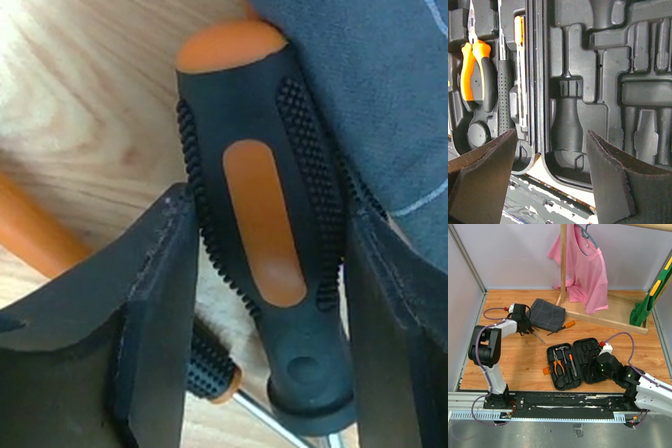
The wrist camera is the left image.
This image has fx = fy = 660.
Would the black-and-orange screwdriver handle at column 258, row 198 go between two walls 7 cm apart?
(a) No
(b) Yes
b

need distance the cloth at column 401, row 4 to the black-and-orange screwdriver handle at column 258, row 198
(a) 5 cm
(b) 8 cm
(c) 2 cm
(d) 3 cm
a

